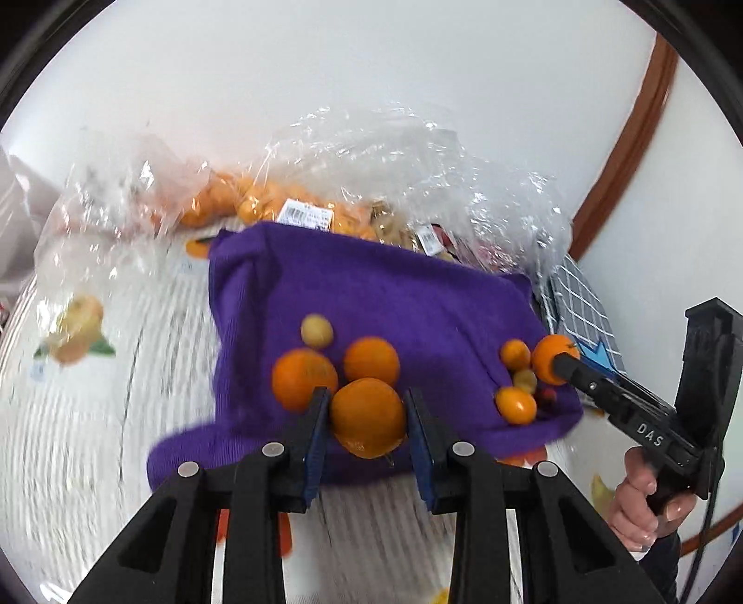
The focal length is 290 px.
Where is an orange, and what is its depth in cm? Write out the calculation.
Pixel: (367, 411)
Endpoints: (334, 435), (401, 402)
Size in the image = √((401 − 334)² + (435 − 402)²) = 75 px
True size ≈ 2.9 cm
Depth = focal length × true size / size in the image = 290 × 2.9 / 75 = 11.2 cm
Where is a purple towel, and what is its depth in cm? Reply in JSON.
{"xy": [447, 317], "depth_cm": 30.0}
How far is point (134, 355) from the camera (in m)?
0.15
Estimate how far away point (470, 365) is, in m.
0.27
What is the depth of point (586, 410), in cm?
29.3
